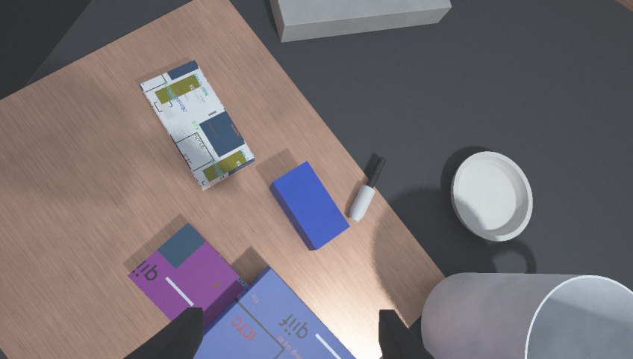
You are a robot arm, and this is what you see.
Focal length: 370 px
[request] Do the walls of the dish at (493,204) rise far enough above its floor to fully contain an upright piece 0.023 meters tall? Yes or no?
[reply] No
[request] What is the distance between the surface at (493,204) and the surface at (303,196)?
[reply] Roughly 0.183 meters
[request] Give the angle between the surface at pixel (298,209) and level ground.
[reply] Roughly 0 deg
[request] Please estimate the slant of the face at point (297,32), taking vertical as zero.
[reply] Roughly 0 deg
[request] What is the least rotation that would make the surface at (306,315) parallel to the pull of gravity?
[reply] Roughly 79 deg
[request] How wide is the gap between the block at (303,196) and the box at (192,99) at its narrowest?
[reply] Roughly 0.024 meters
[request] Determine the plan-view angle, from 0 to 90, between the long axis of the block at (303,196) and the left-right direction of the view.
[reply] Roughly 56 deg
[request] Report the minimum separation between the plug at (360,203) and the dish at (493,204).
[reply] Roughly 0.062 meters
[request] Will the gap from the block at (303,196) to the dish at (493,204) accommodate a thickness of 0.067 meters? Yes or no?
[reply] Yes
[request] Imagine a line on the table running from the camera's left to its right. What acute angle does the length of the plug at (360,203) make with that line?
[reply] Roughly 62 deg
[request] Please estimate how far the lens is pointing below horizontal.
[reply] Roughly 73 deg
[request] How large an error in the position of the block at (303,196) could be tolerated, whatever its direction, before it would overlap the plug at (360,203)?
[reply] Roughly 0.010 meters
